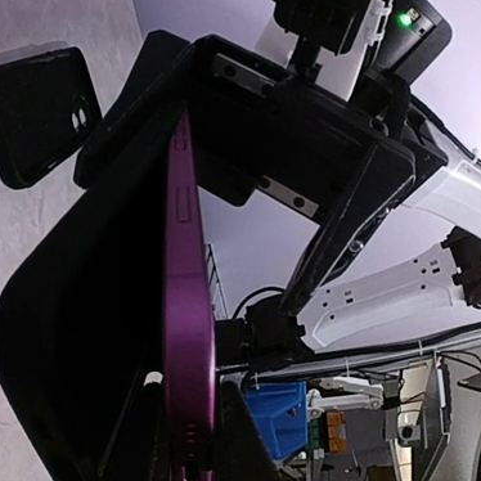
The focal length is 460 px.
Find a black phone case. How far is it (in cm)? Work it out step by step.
Pixel: (36, 103)
Edge pixels: (22, 59), (56, 166)
Size in the image = sqrt((56 - 22)**2 + (166 - 59)**2) = 112 px
Actual size ~ 7.8 cm
Depth = focal length * actual size / size in the image = 460 * 7.8 / 112 = 32.0 cm
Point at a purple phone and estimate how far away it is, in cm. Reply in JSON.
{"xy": [188, 308], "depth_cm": 6.7}
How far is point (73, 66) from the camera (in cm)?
36.1
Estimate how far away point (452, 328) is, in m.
0.730
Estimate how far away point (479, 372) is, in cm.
71.1
